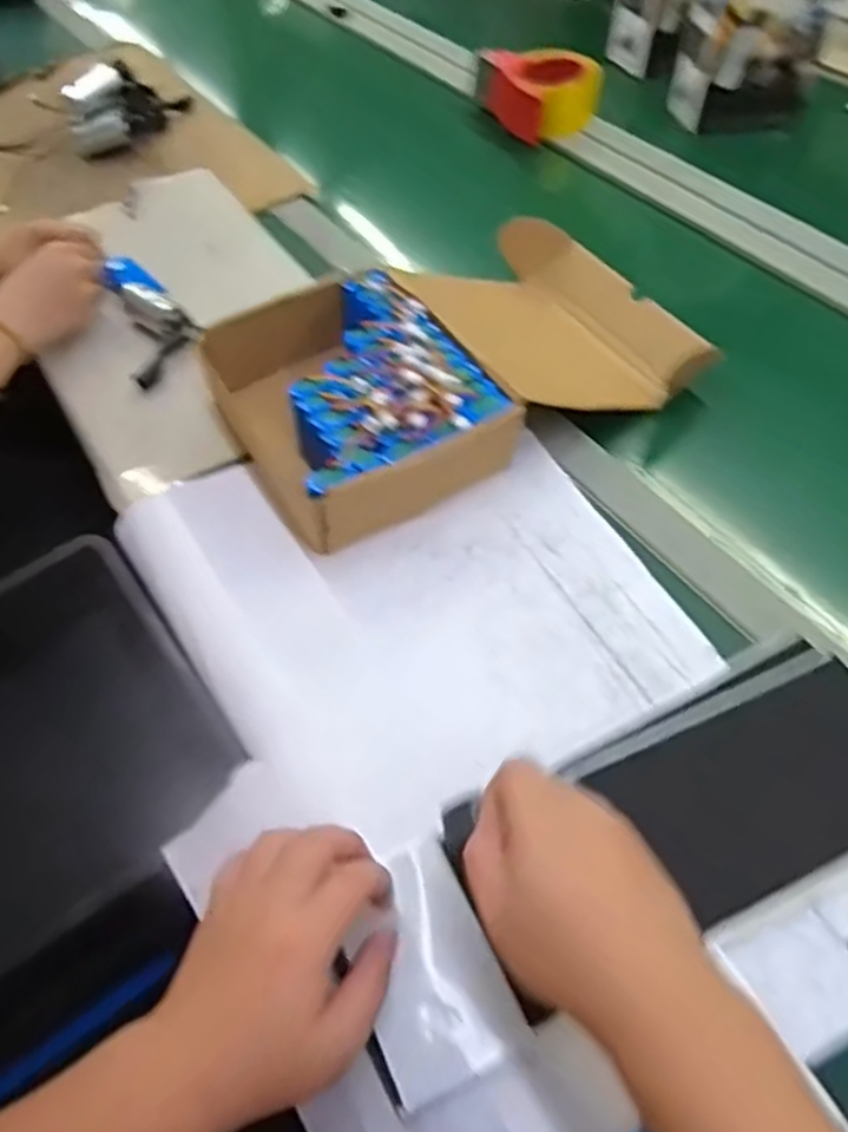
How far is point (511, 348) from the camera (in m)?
0.654
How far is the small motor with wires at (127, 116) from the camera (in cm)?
104.3
